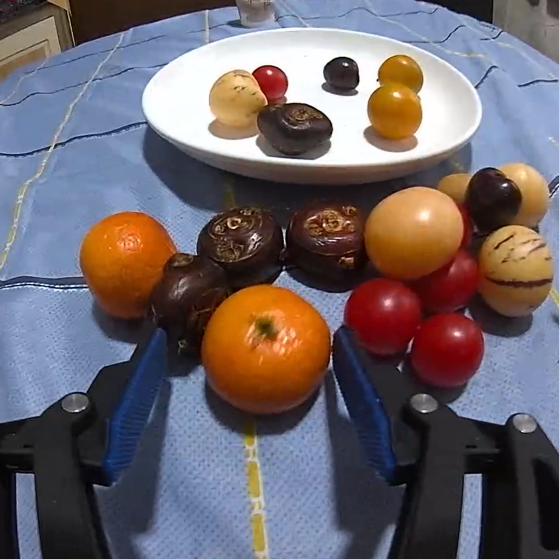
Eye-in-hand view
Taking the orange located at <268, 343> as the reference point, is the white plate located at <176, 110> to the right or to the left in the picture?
left
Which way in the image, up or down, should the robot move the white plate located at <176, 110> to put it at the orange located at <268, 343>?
down
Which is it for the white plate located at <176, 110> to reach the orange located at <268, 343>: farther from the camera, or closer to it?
closer
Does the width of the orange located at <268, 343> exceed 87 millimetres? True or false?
false
